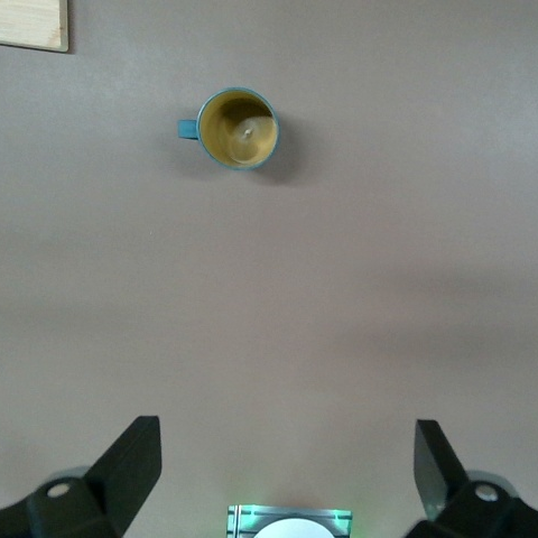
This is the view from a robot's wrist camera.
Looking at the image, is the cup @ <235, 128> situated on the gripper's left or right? Left.
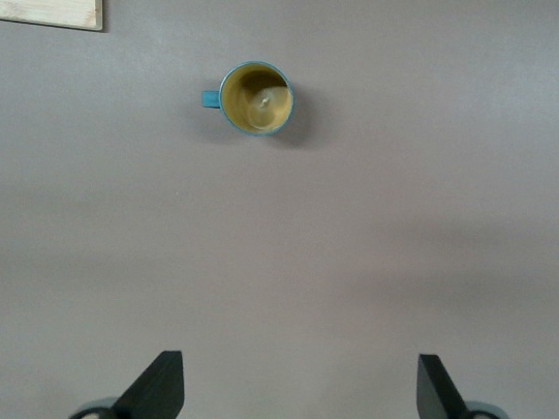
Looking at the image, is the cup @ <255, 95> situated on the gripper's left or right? Left.
